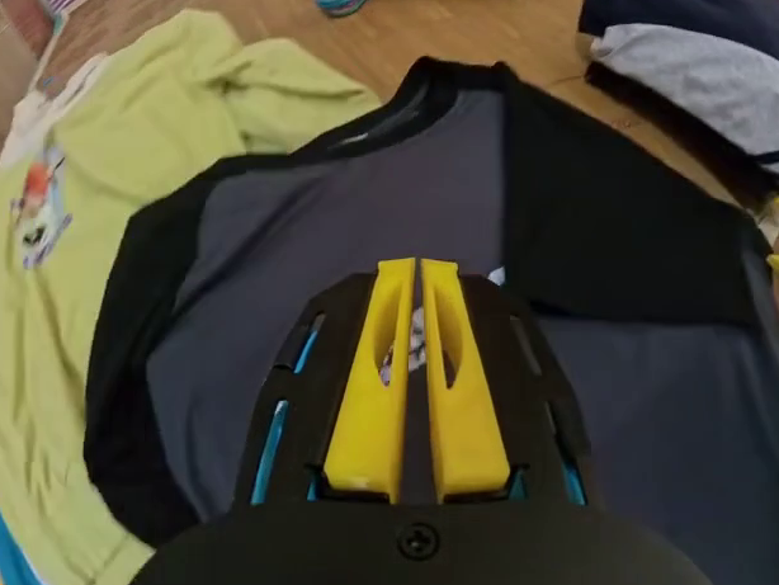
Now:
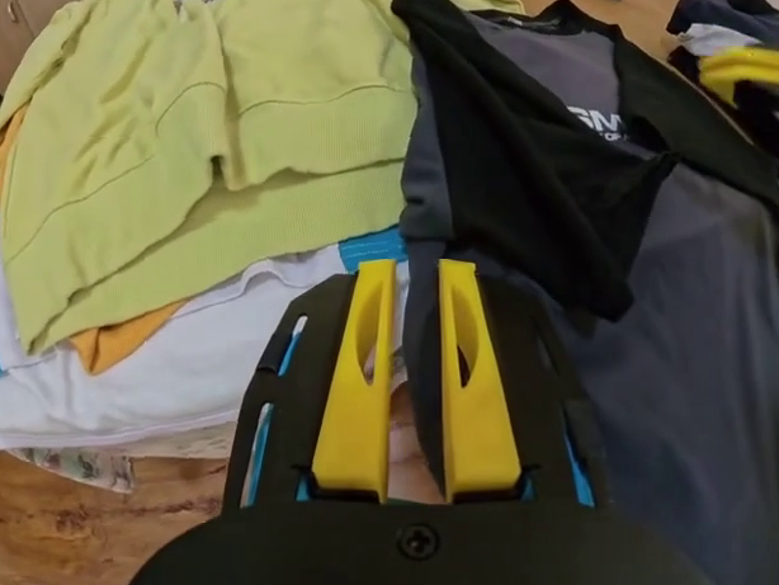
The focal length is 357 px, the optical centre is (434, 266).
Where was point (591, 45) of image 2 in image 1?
[471, 122]
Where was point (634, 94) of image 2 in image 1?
[524, 220]
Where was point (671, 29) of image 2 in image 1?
[585, 28]
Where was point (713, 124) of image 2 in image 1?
[650, 200]
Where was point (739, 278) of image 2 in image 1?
[660, 479]
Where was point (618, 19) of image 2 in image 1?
[514, 32]
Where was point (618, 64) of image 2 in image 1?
[504, 154]
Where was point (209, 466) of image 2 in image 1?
hidden
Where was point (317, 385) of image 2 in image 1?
on the gripper
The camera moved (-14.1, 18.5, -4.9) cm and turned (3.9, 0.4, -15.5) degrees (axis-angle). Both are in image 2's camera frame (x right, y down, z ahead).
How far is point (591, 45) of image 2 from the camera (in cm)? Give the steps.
Match in image 1: (471, 122)
Lens distortion: too large to triangulate
Depth by eye ≈ 37.9 cm
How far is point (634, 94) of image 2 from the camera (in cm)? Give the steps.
Match in image 1: (524, 220)
Lens distortion: too large to triangulate
Depth by eye ≈ 32.1 cm
